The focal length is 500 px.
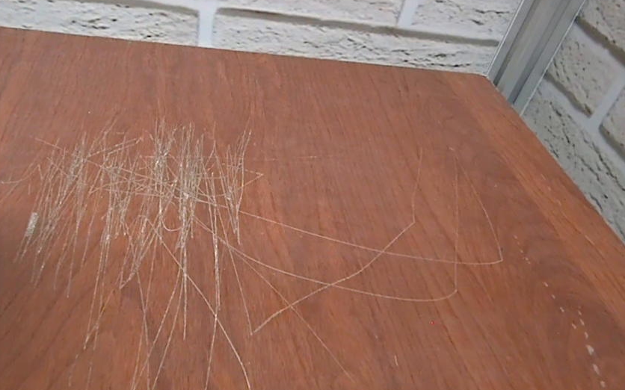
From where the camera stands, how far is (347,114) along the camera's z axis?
0.373 meters

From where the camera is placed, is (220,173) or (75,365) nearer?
(75,365)

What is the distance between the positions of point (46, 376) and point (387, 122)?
0.278 m

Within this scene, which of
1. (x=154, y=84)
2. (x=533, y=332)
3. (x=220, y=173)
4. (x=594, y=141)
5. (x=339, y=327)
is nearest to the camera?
(x=339, y=327)

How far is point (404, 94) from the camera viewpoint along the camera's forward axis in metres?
0.415

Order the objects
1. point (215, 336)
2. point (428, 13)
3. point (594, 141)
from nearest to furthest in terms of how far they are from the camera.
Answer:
1. point (215, 336)
2. point (594, 141)
3. point (428, 13)

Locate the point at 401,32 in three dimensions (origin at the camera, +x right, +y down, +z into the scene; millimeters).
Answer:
(74, -132, 479)

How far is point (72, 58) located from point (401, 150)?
238mm

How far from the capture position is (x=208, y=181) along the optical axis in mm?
283

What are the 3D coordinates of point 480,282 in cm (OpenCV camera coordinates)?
(8.6, 4.4, 27.6)

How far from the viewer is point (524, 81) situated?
0.493 metres

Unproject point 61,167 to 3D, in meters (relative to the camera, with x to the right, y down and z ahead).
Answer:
(-0.139, -0.014, 0.264)

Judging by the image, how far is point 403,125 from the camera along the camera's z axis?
1.250ft

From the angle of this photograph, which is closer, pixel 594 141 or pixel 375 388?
pixel 375 388

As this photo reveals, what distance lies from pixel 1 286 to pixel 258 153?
163 millimetres

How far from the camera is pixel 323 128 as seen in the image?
355 millimetres

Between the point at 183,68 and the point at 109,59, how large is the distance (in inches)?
2.10

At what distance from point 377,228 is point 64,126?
193mm

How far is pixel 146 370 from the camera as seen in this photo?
188 millimetres

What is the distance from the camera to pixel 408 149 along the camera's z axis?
358 mm

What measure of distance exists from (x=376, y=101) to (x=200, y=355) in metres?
0.251

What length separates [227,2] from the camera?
1.389ft

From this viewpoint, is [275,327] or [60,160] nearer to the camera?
[275,327]
